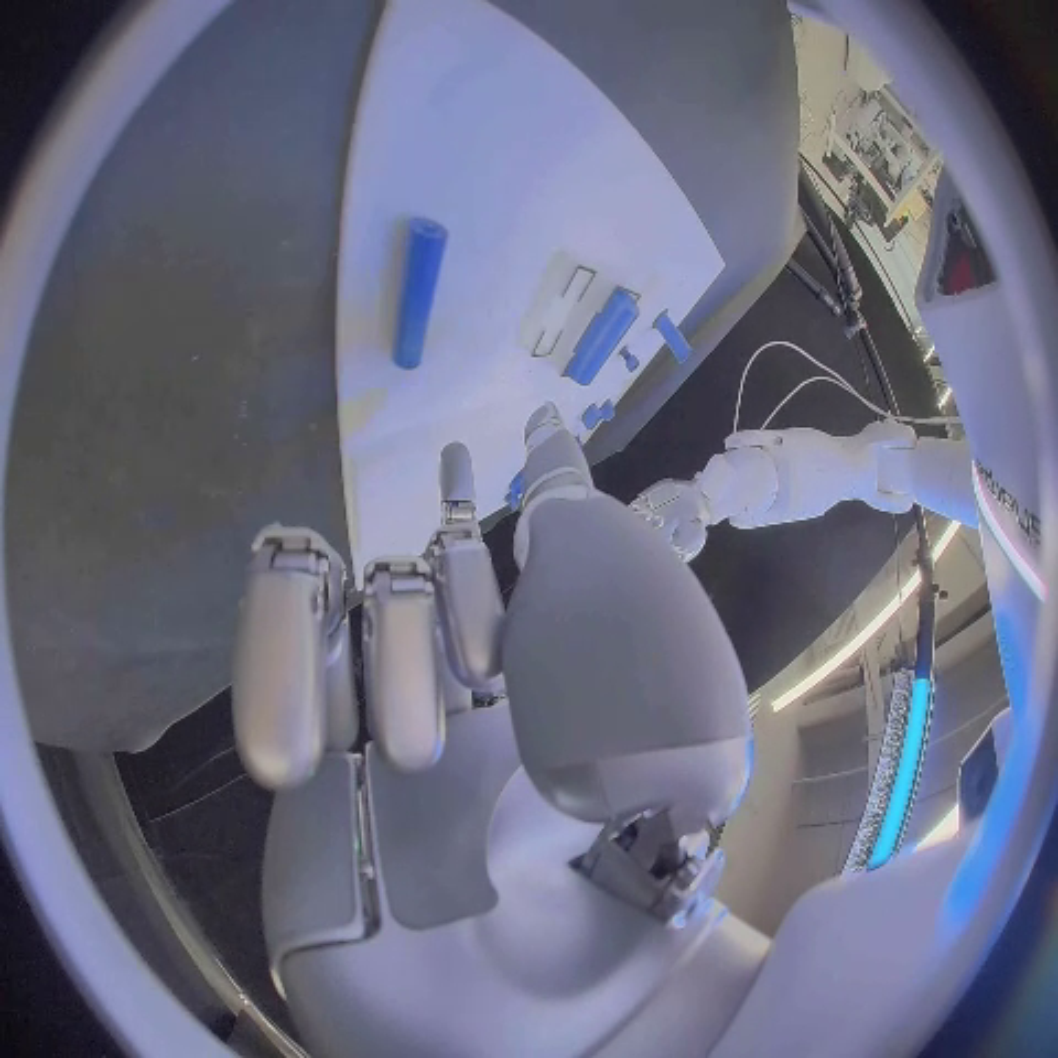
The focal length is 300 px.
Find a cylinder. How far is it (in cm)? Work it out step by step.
Position in the image: (422, 289)
Endpoints: (408, 369), (429, 219)
Size in pixels = √((429 - 408)² + (369 - 219)²) = 151 px
Actual size ≈ 5.1 cm
Depth = focal length × actual size / size in pixels = 300 × 5.1 / 151 = 10.1 cm
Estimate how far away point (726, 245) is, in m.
0.222
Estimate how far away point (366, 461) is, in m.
0.175
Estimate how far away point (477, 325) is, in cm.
14.6
